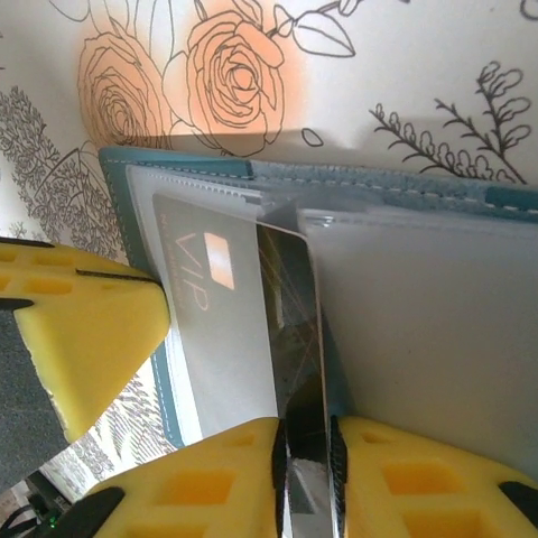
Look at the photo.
vertical aim offset for the teal card holder at (391, 185), gripper frame:
up 55 mm
lateral move to align with the teal card holder at (391, 185):
right 12 mm
